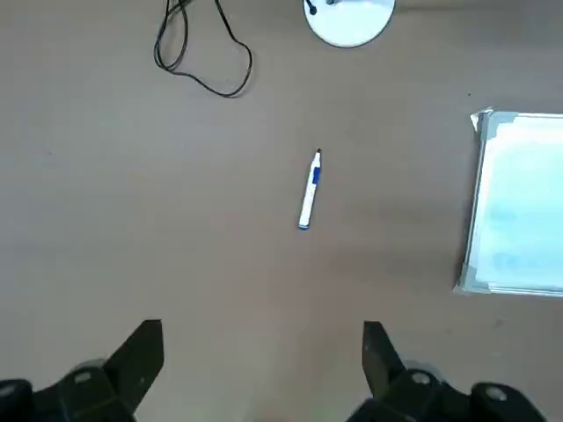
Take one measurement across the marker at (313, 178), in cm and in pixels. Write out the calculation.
Physical span: about 13.8 cm
Edges: (302, 229), (320, 149)
Span in the image = sqrt((320 - 302)^2 + (229 - 149)^2) = 82 px
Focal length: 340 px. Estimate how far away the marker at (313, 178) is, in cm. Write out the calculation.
Distance from the camera = focal length * physical span / span in the image = 340 * 13.8 / 82 = 57.2 cm
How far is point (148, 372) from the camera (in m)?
0.13
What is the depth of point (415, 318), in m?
0.60
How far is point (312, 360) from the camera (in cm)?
61.9
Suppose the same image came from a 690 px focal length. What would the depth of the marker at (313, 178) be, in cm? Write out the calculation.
Distance from the camera = focal length * physical span / span in the image = 690 * 13.8 / 82 = 116.1 cm
